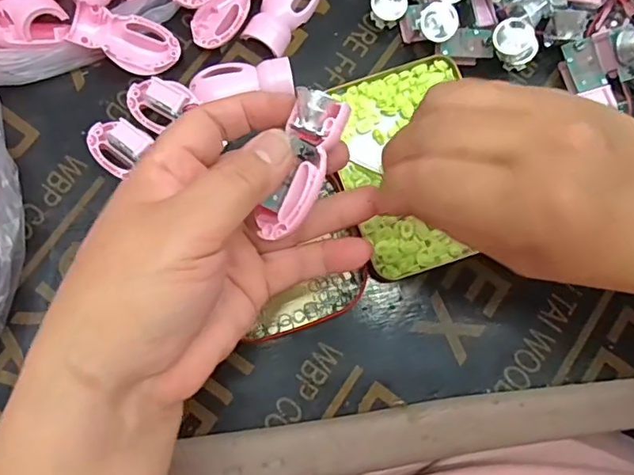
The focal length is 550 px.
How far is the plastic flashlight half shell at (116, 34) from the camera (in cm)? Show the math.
Endpoints: (73, 18), (178, 61)
Physical size ≈ 7.2 cm
Apparent size = √((178 − 73)² + (61 − 18)²) = 113 px
Depth = focal length × physical size / apparent size = 550 × 7.2 / 113 = 35.0 cm
